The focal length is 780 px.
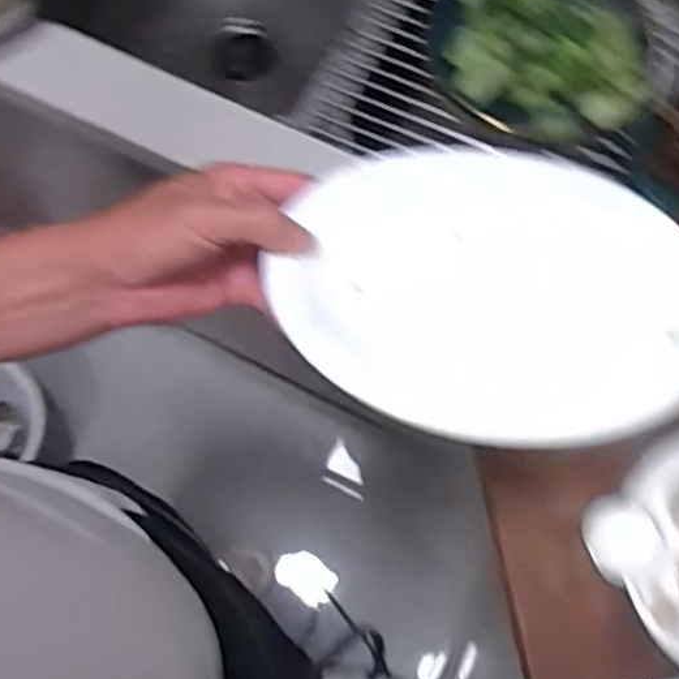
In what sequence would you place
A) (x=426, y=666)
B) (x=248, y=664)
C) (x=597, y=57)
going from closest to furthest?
1. (x=248, y=664)
2. (x=597, y=57)
3. (x=426, y=666)

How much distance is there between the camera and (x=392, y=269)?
460mm

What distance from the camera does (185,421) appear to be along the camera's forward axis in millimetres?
1486

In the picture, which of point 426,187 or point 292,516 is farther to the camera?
point 292,516

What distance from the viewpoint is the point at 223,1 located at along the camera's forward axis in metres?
1.170

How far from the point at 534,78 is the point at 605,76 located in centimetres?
7.5

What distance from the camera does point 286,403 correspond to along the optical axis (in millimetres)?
1519

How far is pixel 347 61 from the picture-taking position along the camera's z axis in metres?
0.900

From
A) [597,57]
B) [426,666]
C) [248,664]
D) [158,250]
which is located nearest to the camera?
[158,250]

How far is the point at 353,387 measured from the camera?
421 mm

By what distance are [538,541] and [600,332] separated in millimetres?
267

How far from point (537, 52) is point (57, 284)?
0.585 metres

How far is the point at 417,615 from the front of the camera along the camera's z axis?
1.528 meters

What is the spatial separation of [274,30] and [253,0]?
5.2cm

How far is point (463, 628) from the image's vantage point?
1.464 meters

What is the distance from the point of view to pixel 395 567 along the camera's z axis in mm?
1581

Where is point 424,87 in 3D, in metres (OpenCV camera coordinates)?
(0.095, -0.282, 0.871)

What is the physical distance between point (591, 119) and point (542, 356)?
0.492 meters

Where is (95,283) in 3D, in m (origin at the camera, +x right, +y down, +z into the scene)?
(-0.137, -0.032, 0.439)

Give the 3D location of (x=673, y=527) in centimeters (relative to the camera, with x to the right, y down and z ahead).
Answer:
(27.1, 15.3, 63.4)

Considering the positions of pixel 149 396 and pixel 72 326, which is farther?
pixel 149 396

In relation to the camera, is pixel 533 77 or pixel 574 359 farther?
pixel 533 77

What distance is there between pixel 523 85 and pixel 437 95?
96mm
